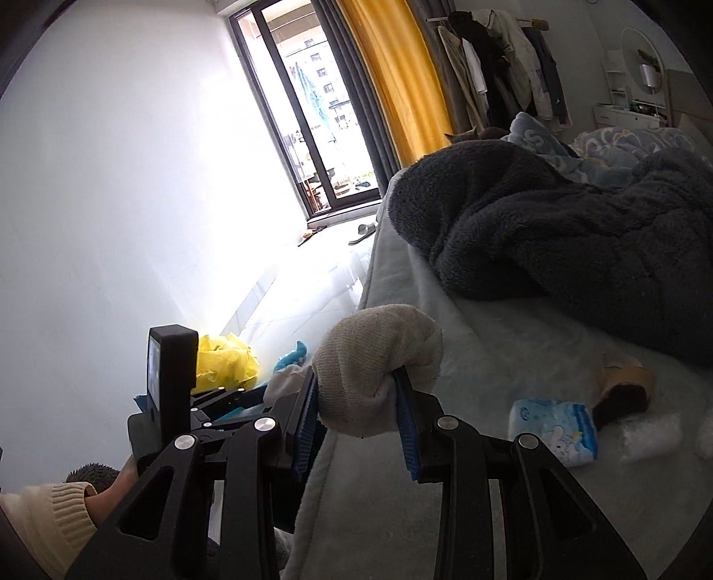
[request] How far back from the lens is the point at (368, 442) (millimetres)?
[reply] 210 mm.
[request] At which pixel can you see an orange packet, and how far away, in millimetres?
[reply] I don't see the orange packet anywhere in the frame.
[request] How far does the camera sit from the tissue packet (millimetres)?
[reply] 149 mm.
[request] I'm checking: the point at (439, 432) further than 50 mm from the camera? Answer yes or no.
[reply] Yes.
